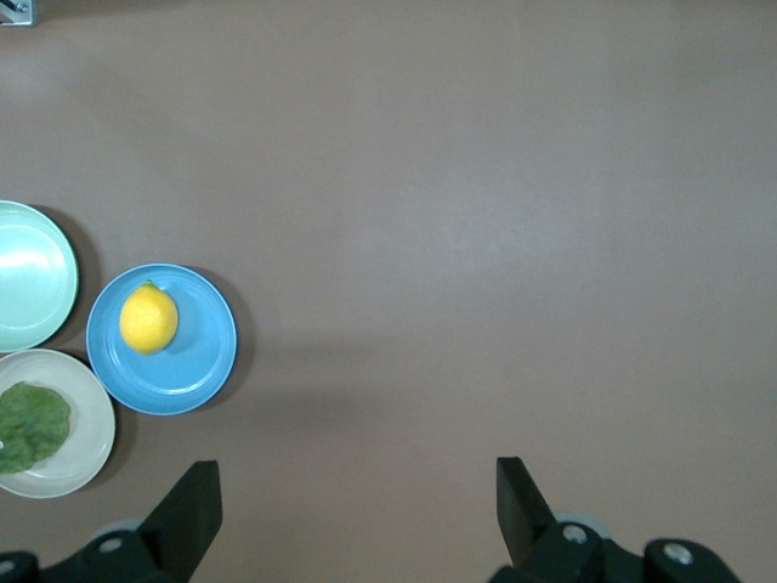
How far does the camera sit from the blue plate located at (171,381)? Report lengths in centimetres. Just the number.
62.4
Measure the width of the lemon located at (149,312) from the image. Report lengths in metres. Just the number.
0.073
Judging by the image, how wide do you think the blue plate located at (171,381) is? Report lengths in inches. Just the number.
7.7
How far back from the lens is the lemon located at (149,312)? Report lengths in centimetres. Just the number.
57.2
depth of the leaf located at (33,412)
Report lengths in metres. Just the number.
0.617
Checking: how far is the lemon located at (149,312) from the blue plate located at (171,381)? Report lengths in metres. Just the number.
0.108
